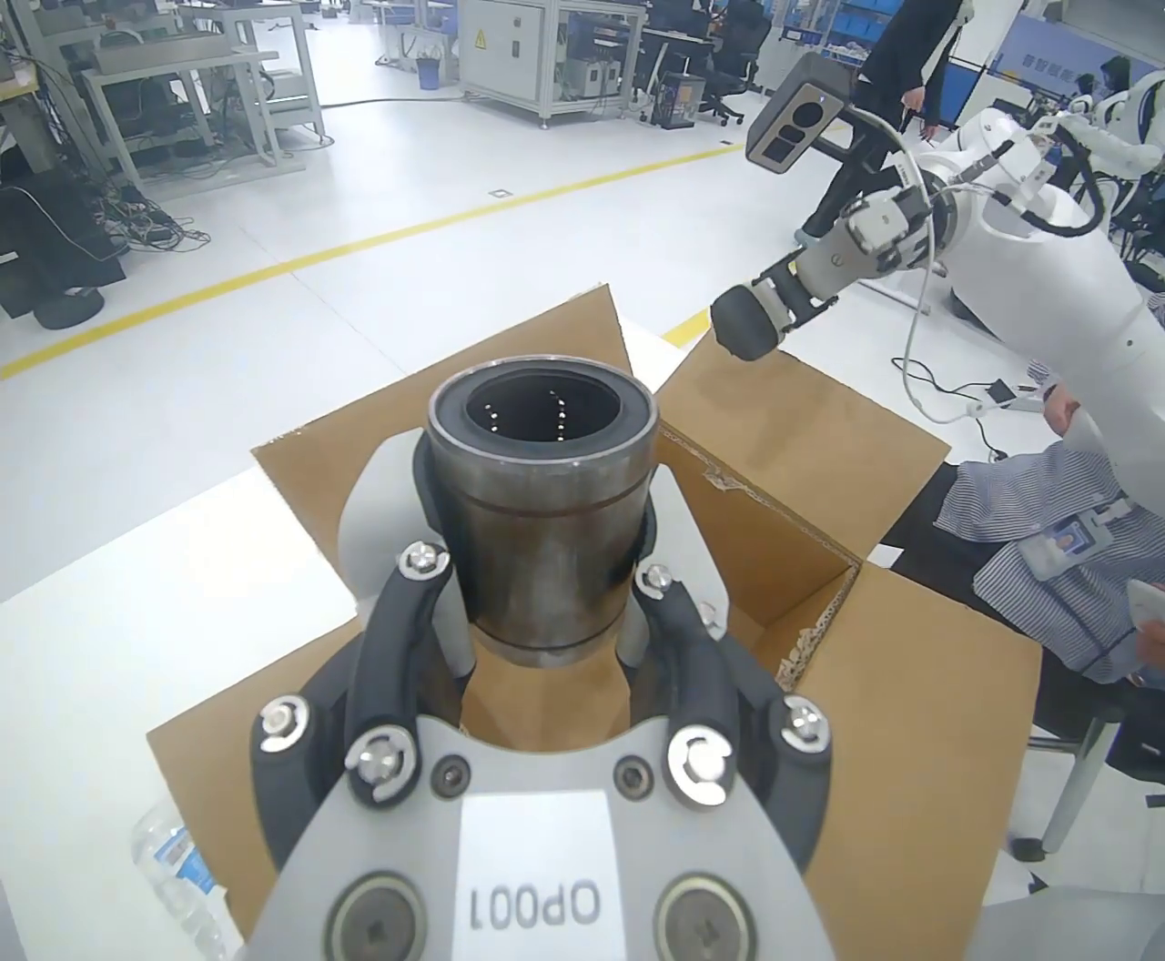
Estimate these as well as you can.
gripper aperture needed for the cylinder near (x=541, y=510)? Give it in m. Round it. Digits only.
0.05
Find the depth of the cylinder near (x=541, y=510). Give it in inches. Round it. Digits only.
3
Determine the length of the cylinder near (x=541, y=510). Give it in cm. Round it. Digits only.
8
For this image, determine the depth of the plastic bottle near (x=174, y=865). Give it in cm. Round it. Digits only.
26
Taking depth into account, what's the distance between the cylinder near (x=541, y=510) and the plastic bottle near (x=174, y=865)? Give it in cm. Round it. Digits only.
40
